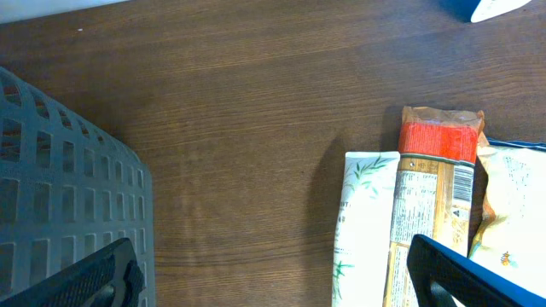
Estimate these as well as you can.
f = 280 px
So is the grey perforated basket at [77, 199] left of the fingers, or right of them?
Left.

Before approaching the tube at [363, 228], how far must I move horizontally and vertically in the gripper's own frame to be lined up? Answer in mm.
Right by 96 mm, then down by 130 mm.

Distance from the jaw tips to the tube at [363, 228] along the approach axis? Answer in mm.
160 mm.

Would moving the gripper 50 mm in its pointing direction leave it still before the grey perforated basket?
Yes.

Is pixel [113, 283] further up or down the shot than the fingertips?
Down.

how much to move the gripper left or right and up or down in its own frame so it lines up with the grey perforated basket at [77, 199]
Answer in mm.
Left by 153 mm, then down by 53 mm.

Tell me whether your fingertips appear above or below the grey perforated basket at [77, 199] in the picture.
Below.

